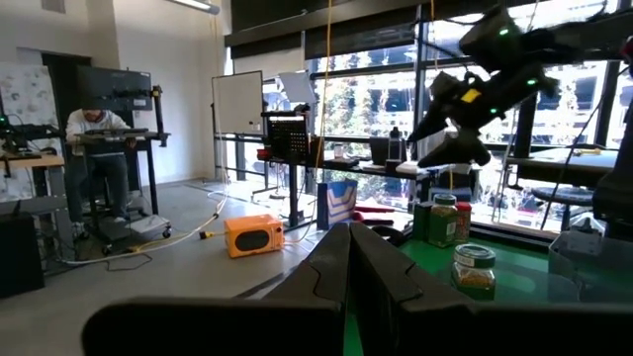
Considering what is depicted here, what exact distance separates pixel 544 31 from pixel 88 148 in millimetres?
3277

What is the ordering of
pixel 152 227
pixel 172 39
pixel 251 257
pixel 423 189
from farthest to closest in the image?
pixel 172 39
pixel 152 227
pixel 251 257
pixel 423 189

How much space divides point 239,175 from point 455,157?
14.256 ft

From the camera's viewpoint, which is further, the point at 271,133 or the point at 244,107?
the point at 244,107

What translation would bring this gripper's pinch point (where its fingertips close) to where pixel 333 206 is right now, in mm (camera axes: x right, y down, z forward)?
(132, 227, 3044)

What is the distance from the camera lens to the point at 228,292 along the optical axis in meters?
2.10

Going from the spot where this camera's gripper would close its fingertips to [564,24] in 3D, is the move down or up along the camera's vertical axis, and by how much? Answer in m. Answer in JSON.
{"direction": "up", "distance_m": 0.238}

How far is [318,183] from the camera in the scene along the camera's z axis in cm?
322.3

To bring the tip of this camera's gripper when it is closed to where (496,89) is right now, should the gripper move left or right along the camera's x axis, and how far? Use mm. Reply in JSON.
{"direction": "right", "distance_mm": 245}

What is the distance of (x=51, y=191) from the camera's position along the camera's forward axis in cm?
241.5

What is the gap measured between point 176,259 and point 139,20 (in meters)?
3.22

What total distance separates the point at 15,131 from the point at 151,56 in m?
2.25

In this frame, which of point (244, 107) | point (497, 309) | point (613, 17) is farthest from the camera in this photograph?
point (244, 107)

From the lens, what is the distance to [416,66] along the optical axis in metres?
3.14

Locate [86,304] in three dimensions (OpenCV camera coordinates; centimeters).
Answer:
(-143.6, 75.9, 195.3)

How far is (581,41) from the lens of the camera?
444 mm

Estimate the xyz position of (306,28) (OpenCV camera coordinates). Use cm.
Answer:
(-15.4, -177.6, 370.5)

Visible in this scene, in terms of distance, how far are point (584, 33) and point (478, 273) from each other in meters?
0.37

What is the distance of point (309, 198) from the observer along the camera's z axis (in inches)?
145.05

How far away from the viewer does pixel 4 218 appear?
2032 millimetres

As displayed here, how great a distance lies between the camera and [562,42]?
17.04 inches

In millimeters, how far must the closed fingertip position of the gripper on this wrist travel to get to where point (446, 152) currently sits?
415

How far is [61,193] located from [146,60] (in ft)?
7.71

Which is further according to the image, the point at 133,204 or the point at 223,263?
the point at 133,204

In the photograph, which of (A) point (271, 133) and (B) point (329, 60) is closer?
(A) point (271, 133)

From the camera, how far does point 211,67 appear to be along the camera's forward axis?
183.23 inches

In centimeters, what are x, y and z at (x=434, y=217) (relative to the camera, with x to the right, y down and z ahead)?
(25.0, 7.8, 69.3)
